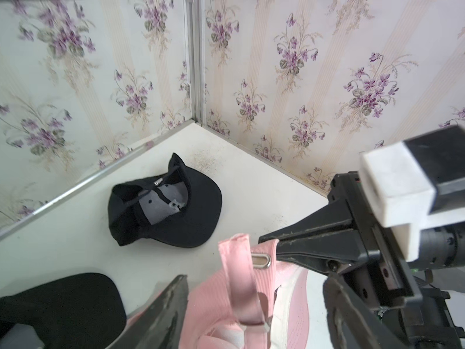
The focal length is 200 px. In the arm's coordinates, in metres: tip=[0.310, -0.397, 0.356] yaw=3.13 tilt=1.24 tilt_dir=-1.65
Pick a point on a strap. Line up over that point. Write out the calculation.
Strap: pixel (235, 251)
Where the gripper would land: (249, 297)
Error right in the picture ≈ -0.011 m
Error up in the picture ≈ 0.018 m
Picture right, in the arm's axes = (cos(yaw), sin(yaw)) = (cos(3.13), sin(3.13)) = (-1.000, 0.012)
Picture up, in the arm's axes = (-sin(yaw), cos(yaw)) = (-0.012, -1.000)
Move = error right · picture right + error up · picture up = -0.011 · (-1.000, 0.012) + 0.018 · (-0.012, -1.000) = (0.011, -0.018) m
New position = tip + move = (0.310, -0.397) + (0.011, -0.018) = (0.321, -0.415) m
Distance to move = √(0.011² + (-0.018)²) = 0.021 m
Already lined up (within 0.02 m)? 0.021 ≥ 0.02, so no
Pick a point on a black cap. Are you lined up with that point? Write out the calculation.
Black cap: pixel (184, 229)
Where the gripper would land: (249, 297)
Error right in the picture ≈ -0.105 m
Error up in the picture ≈ 0.192 m
Picture right, in the arm's axes = (cos(yaw), sin(yaw)) = (cos(3.13), sin(3.13)) = (-1.000, 0.012)
Picture up, in the arm's axes = (-sin(yaw), cos(yaw)) = (-0.012, -1.000)
Move = error right · picture right + error up · picture up = -0.105 · (-1.000, 0.012) + 0.192 · (-0.012, -1.000) = (0.103, -0.193) m
New position = tip + move = (0.310, -0.397) + (0.103, -0.193) = (0.413, -0.590) m
Distance to move = √(0.103² + (-0.193)²) = 0.219 m
Lined up (within 0.02 m)? 0.219 ≥ 0.02, so no
